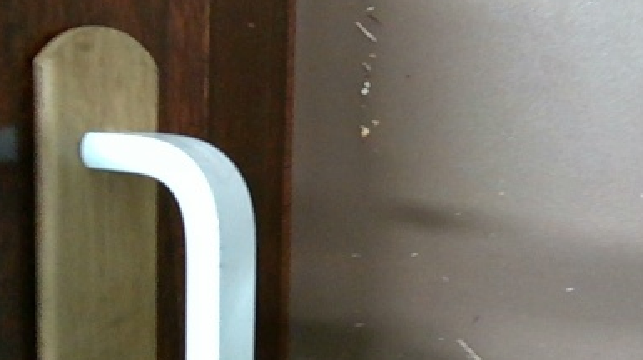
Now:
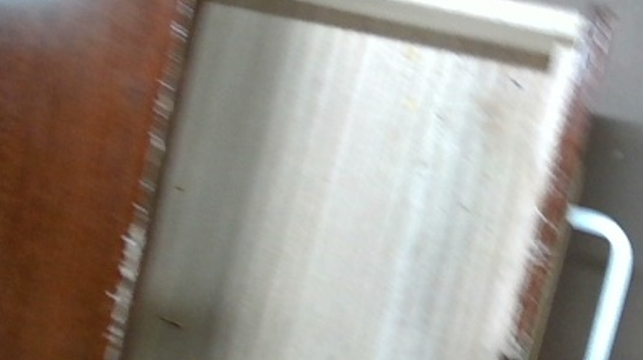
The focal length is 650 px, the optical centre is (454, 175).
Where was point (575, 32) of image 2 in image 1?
out of view
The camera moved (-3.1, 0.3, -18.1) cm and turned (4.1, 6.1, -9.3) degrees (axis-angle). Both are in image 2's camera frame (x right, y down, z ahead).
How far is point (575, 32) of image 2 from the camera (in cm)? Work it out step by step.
In image 1: out of view, so can't triangulate
Depth by eye ≈ 26.5 cm
